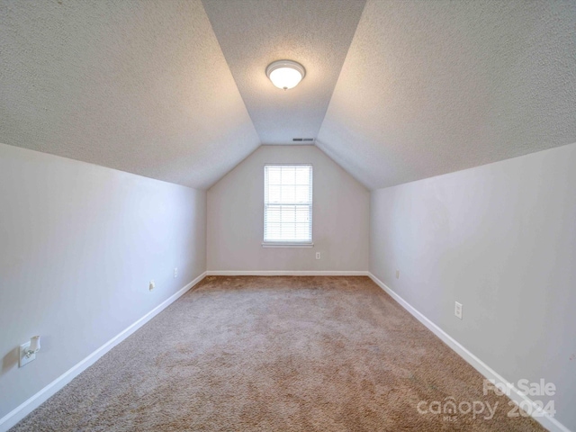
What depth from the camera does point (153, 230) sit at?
2629 millimetres

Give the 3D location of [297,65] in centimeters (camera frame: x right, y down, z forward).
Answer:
(7, -119, 176)

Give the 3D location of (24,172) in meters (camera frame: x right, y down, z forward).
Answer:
(-1.57, -0.26, 1.33)

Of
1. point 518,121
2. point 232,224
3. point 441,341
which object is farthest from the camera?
point 232,224

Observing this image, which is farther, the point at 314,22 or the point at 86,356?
the point at 86,356

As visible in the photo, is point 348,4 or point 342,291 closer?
point 348,4

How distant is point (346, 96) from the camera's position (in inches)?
81.9

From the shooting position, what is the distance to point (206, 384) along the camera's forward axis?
1.56m

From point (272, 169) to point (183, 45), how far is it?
2821 mm

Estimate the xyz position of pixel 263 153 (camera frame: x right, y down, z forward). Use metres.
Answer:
(-0.46, -1.16, 4.15)

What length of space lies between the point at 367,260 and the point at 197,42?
3.96 metres

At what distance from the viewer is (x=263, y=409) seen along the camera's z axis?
1369mm

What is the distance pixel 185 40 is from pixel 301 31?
74cm

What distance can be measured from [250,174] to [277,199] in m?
0.69

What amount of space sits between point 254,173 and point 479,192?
327 cm

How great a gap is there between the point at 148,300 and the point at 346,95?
2.98 metres

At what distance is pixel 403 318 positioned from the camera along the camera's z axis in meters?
2.55

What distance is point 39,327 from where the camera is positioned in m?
1.40

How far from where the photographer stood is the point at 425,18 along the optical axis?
113cm

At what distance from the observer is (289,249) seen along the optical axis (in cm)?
420

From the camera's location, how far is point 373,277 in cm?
391

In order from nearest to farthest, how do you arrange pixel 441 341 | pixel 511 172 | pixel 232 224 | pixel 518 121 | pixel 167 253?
1. pixel 518 121
2. pixel 511 172
3. pixel 441 341
4. pixel 167 253
5. pixel 232 224

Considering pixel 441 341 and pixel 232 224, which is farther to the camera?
pixel 232 224
